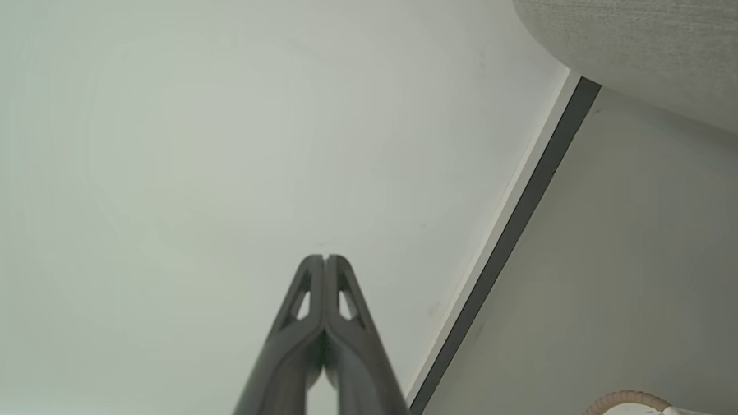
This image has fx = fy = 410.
Check whether the surface at 568,197 lies at a greater depth than the surface at 73,196.
yes

Check whether the surface at 692,135 lies at a greater depth than the surface at 488,307.
no

Check whether the surface at 589,284 lies at a greater depth than the surface at 444,332.
no

Camera distance of the surface at 334,5, in meters?
approximately 0.564 metres

Judging from the image, how far is the surface at 488,307 from the surface at 589,284, in meters?
approximately 0.252 metres

Judging from the image, how far is the surface at 568,197 from the surface at 444,332, in meters?
approximately 0.375 metres

